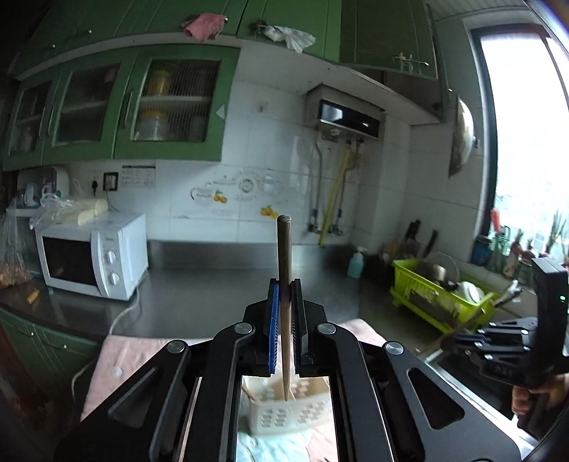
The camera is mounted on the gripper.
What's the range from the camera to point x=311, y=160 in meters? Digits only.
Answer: 1.060
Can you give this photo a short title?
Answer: Gripper at work in a kitchen
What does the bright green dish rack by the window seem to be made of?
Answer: It seems to be made of plastic.
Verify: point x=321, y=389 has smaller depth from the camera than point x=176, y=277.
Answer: Yes.
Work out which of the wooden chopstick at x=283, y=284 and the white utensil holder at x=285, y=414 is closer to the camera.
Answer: wooden chopstick
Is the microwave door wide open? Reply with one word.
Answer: No
